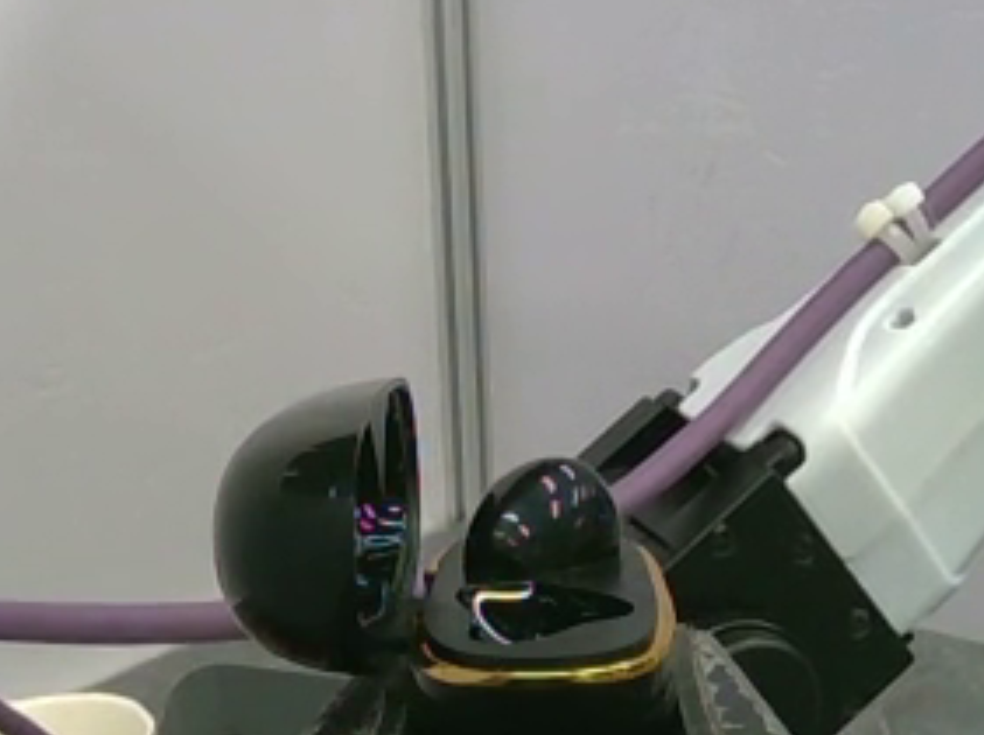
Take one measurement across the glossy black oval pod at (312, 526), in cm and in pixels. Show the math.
Physical span ≈ 1.8 cm
Opposite edges: (215, 526), (414, 526)
Span in the image = 414 − 215 = 199 px
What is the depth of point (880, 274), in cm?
29.5
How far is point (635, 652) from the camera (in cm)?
12.0
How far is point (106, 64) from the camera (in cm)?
80.1
